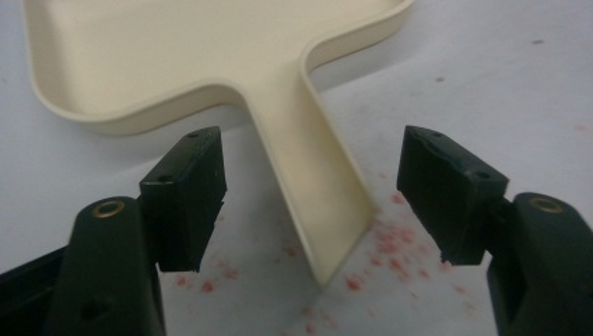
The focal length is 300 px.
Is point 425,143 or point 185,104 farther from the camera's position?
point 185,104

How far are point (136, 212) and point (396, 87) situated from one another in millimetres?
113

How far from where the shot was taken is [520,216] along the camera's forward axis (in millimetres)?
67

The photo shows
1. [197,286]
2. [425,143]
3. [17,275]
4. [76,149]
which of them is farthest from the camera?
[76,149]

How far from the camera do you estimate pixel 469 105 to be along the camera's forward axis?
0.129 metres

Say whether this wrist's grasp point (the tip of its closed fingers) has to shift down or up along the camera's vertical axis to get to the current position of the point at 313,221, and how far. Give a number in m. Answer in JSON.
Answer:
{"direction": "down", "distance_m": 0.025}

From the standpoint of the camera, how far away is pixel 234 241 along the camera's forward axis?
11.7cm

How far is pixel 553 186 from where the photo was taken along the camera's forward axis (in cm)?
11.7

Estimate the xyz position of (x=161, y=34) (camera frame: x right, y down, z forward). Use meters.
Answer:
(-0.067, -0.066, 0.150)

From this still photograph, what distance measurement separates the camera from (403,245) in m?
0.113

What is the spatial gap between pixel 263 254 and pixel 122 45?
0.123 metres

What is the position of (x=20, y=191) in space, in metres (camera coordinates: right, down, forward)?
(-0.118, 0.010, 0.128)

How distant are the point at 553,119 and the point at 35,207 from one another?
0.219 m

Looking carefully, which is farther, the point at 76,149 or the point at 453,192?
the point at 76,149

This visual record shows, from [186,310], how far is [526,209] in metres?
0.110

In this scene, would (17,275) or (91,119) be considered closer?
(17,275)

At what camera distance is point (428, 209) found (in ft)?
0.294

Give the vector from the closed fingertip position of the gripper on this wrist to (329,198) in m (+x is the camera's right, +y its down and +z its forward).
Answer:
(0.008, 0.016, 0.012)

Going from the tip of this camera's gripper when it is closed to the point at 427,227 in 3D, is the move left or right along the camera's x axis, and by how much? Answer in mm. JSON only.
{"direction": "right", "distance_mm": 34}

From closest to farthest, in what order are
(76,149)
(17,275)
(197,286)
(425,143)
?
(17,275)
(425,143)
(197,286)
(76,149)

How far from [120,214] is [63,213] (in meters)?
0.079

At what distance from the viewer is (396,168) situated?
0.122 metres

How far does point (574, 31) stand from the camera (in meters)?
0.139

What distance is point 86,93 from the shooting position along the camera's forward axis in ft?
0.465

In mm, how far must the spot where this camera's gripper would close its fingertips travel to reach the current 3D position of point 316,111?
32

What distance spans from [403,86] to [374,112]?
19 mm

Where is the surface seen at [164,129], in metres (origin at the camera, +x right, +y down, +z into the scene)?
(-0.059, -0.017, 0.134)
